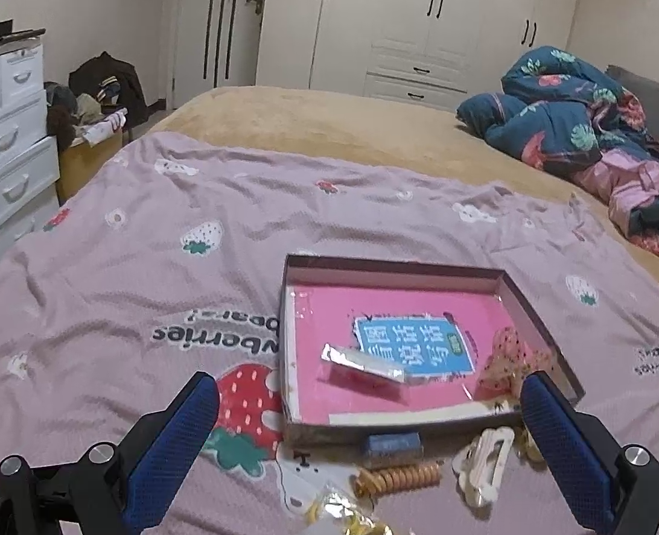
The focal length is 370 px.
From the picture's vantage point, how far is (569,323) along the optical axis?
0.442m

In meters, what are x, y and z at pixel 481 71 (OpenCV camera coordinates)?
(1.139, -1.535, 2.417)

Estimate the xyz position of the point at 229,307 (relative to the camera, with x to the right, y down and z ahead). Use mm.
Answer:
(-111, 43, 398)

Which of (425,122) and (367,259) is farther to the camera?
(425,122)

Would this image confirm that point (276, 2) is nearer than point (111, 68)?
No

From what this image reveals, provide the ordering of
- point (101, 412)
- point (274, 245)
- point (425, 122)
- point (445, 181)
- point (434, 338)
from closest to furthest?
1. point (101, 412)
2. point (434, 338)
3. point (274, 245)
4. point (445, 181)
5. point (425, 122)

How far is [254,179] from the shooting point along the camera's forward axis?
657mm

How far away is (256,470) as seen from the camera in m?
0.255

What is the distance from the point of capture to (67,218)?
1.564 ft

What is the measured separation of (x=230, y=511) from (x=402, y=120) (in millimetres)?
1409

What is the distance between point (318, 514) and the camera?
0.760 feet

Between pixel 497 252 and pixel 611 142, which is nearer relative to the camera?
pixel 497 252

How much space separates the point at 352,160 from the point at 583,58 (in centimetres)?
264.1

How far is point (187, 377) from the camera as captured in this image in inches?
12.69

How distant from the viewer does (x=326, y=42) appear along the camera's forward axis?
231.9 centimetres

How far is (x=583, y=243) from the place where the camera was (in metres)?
0.661

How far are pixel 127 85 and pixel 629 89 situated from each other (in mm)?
3010

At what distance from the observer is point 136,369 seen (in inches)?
12.44

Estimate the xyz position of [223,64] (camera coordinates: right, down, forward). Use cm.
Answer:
(-98.4, -180.4, 287.8)

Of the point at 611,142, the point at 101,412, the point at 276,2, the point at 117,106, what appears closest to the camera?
the point at 101,412

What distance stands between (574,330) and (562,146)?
93.9 cm

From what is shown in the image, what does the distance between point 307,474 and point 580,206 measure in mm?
887

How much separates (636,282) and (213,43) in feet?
11.180
